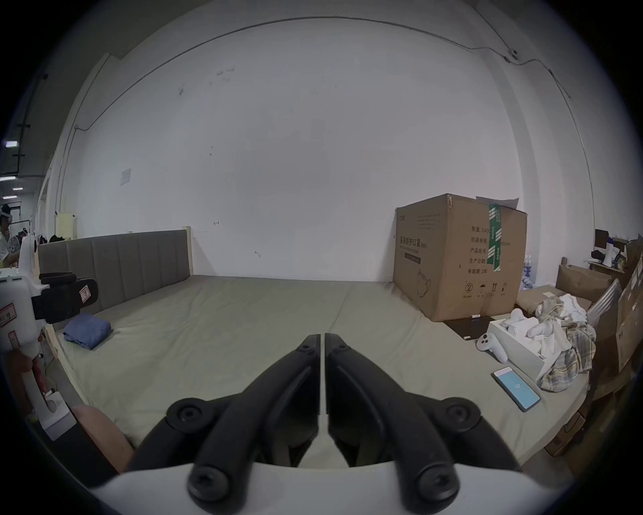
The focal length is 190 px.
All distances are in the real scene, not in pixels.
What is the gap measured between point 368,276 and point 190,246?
1.364 m

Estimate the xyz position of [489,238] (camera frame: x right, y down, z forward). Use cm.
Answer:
(68.6, -7.9, 57.7)

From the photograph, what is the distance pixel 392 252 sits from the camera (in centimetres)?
122.8

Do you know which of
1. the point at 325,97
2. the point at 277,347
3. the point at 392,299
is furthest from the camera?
the point at 325,97

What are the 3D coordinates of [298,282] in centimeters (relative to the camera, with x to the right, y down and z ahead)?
(-14.3, 15.7, 118.2)

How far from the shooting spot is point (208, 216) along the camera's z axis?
125.3 centimetres

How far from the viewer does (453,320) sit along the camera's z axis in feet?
2.075

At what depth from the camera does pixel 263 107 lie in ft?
3.635

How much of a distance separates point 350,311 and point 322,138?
1097 millimetres

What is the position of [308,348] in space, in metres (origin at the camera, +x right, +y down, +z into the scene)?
(-0.006, 0.046, 0.090)

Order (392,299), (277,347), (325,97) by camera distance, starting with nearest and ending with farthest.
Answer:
(277,347) < (392,299) < (325,97)

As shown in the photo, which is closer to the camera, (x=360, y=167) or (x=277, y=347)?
(x=277, y=347)

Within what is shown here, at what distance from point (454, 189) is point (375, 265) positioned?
83.0 centimetres

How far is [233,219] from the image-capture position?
1.249 metres

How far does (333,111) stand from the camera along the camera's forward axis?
3.581ft

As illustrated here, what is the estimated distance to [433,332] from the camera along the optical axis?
57.0 cm

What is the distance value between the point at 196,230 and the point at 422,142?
181.9cm

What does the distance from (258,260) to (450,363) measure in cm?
122.2

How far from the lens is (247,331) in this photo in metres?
0.576

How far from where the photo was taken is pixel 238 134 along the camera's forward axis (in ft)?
3.774

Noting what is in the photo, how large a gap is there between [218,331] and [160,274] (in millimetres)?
796

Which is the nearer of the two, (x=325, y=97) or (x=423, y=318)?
(x=423, y=318)
